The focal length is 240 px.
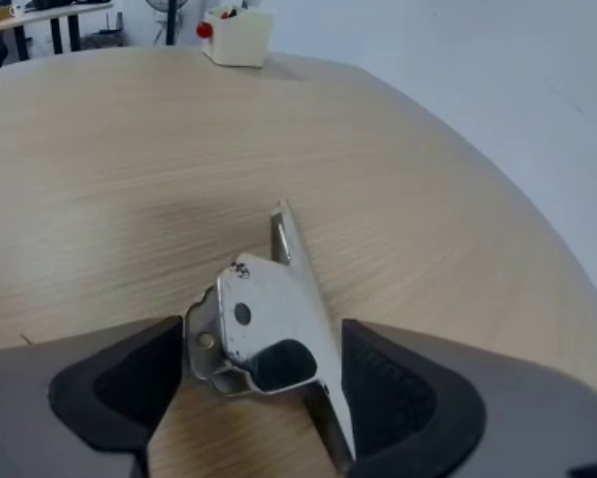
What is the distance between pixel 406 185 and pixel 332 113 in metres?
0.166

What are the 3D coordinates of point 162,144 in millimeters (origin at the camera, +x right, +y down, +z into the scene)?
(-124, -85, 183)

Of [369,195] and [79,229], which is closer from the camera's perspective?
[79,229]

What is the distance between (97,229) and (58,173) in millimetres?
78

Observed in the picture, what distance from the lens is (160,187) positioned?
156 mm

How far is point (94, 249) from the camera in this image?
0.112 m

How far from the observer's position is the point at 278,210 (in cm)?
17.8

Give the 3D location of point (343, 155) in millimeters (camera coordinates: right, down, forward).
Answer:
(55, -95, 267)

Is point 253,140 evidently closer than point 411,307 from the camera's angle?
No

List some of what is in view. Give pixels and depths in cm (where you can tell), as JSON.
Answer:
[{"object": "bench", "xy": [113, 165], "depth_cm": 15.1}, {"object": "metal clip", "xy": [260, 311]}]

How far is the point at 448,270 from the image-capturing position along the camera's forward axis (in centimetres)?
20.9

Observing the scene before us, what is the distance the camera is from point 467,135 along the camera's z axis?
55.4 centimetres

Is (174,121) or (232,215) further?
(174,121)

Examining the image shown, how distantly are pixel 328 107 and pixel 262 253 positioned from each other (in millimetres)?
309

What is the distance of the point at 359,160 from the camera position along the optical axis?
0.896 feet

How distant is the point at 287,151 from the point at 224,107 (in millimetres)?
111

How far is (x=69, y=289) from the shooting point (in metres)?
0.094

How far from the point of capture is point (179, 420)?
0.287 feet
